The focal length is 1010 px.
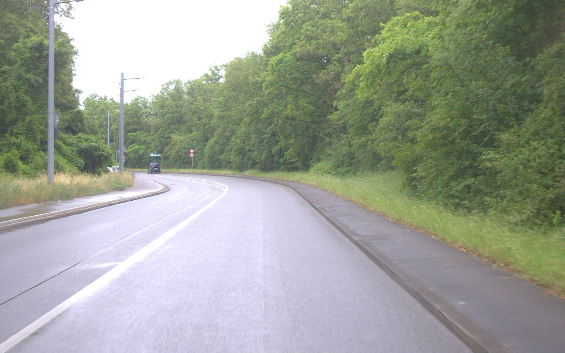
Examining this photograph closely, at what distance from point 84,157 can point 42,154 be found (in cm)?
465

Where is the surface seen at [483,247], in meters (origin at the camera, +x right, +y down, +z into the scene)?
(2.99, 1.09, 14.84)

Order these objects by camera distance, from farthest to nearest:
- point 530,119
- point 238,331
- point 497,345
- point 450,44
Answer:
point 450,44, point 530,119, point 238,331, point 497,345

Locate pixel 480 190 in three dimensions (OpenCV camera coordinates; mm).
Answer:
(4929, 437, 24870)

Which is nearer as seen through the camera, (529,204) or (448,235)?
(448,235)

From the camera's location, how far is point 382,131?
49.0m

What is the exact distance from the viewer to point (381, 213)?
26.5 meters

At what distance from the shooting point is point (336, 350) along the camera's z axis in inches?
322

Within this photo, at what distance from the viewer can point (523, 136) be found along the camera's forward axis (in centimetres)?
2326

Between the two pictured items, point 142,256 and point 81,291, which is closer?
point 81,291

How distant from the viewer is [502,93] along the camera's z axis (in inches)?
978

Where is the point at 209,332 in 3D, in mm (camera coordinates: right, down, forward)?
(-641, 1423, 9028)

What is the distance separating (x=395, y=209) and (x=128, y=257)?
1036 centimetres

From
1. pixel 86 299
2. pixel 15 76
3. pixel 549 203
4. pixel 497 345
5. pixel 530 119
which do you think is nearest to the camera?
pixel 497 345

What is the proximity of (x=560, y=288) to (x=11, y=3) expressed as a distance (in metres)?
64.2

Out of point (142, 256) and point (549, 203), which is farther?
point (549, 203)

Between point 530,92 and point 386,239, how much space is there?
719 cm

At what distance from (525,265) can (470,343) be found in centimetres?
435

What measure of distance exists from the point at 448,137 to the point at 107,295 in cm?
1563

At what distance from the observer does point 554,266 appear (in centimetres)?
1114

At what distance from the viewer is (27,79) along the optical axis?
61.8 metres

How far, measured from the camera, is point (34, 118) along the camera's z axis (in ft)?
201

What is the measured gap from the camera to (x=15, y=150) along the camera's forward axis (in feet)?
195
